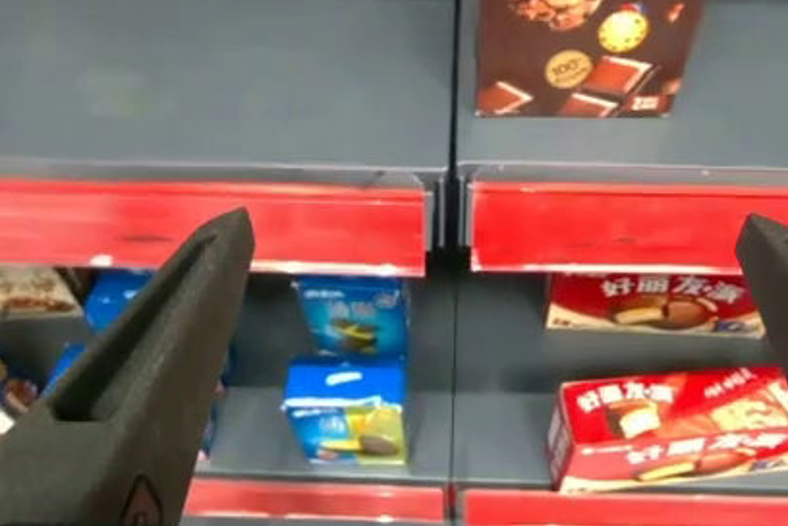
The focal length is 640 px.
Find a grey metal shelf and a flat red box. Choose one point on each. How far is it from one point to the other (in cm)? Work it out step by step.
Grey metal shelf: pixel (149, 78), depth ≈ 31.8 cm
Flat red box: pixel (688, 430), depth ≈ 52.4 cm
Offset across the image ≈ 42.0 cm
Depth offset = 52.4 - 31.8 = 20.6 cm
Straight-line distance = √(offset across the image² + depth offset²) = √(42.0² + 20.6²) = 46.8 cm
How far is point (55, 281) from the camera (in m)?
0.608
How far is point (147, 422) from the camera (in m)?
0.080
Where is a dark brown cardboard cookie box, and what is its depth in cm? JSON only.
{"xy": [590, 0], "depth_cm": 26.2}
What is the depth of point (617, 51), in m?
0.282
